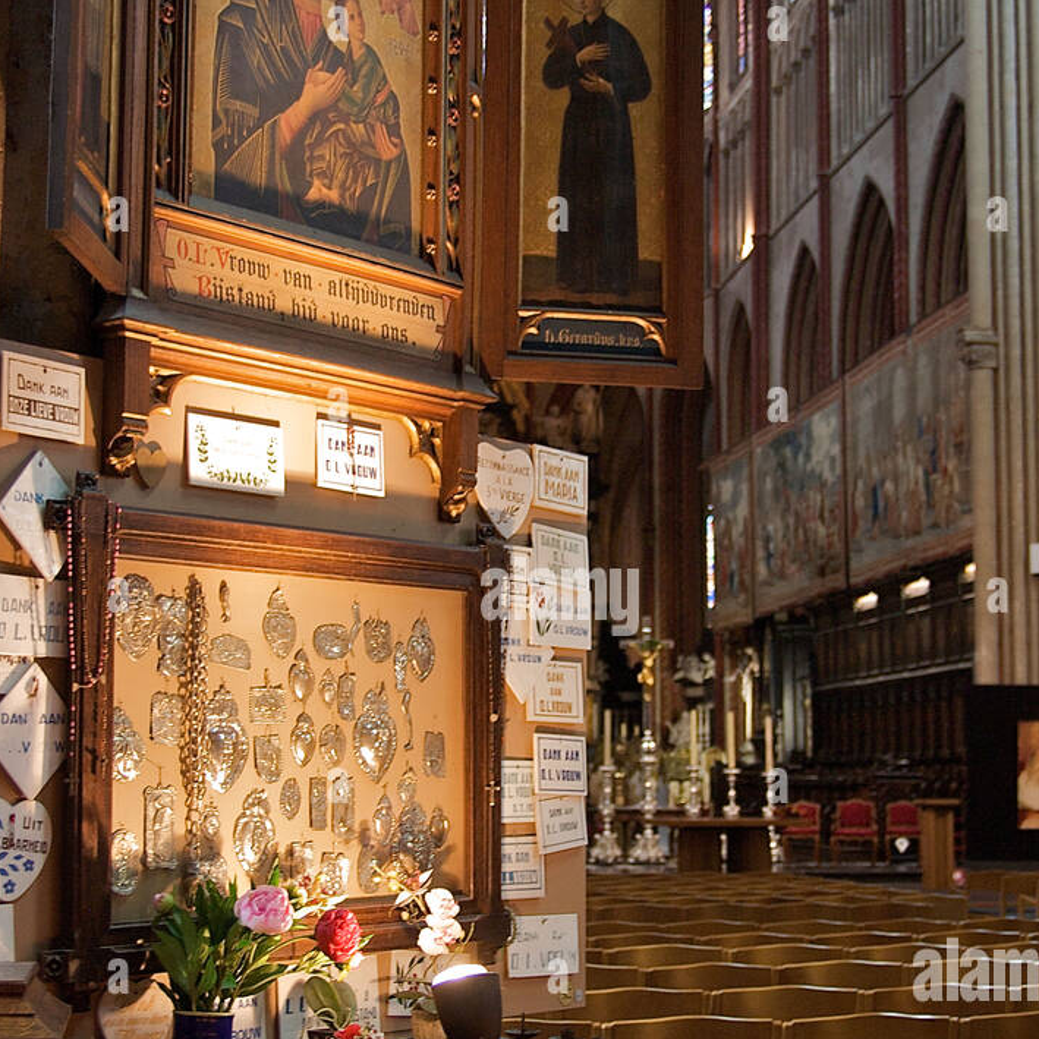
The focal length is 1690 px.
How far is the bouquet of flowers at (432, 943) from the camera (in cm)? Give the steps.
Opposite edges: (430, 873), (425, 1012)
Actual span ≈ 33.7 cm
Apparent span = sqrt((430 - 425)^2 + (1012 - 873)^2) = 139 px
Depth = focal length * actual span / apparent span = 1690 * 33.7 / 139 = 409.7 cm
